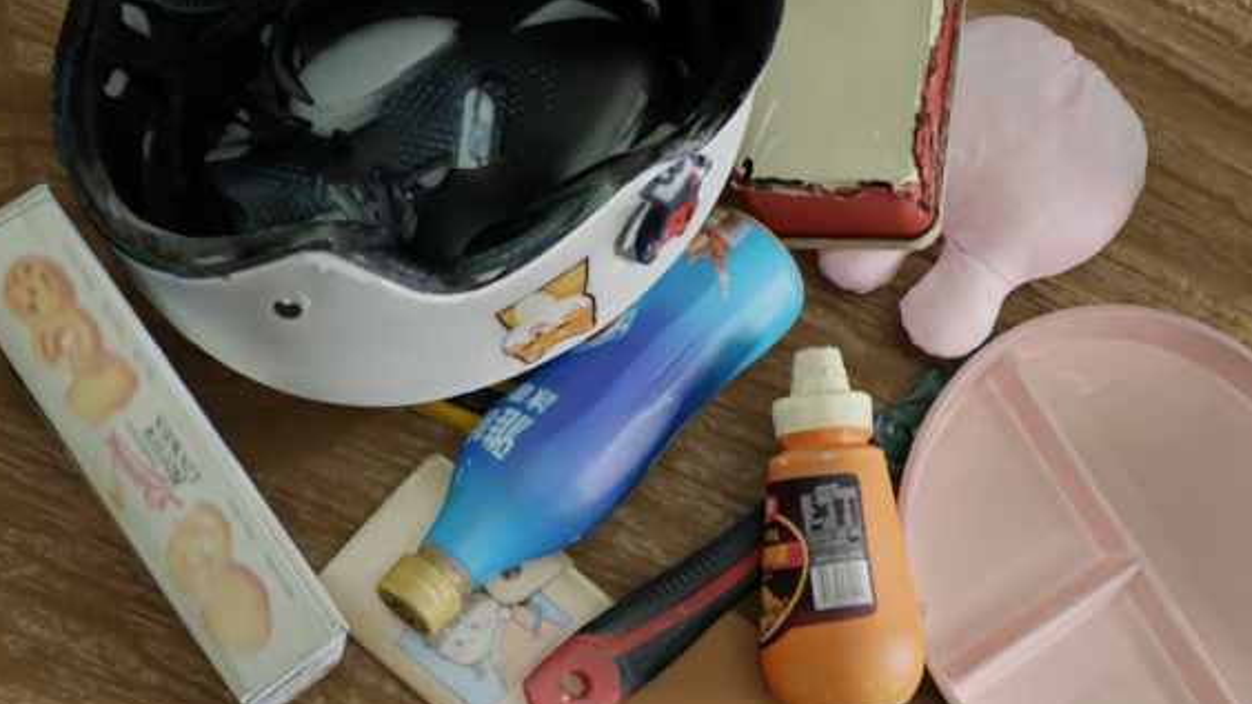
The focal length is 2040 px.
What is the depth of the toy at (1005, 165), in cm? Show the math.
Opposite edges: (1089, 60), (911, 342)
True size ~ 14.8 cm
Apparent size = sqrt((1089 - 911)**2 + (342 - 60)**2) = 333 px
Distance = focal length * true size / apparent size = 2040 * 14.8 / 333 = 90.7 cm
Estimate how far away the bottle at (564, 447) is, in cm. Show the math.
Opposite edges: (772, 239), (396, 615)
True size ~ 21.5 cm
Apparent size = sqrt((772 - 396)**2 + (615 - 239)**2) = 532 px
Distance = focal length * true size / apparent size = 2040 * 21.5 / 532 = 82.4 cm
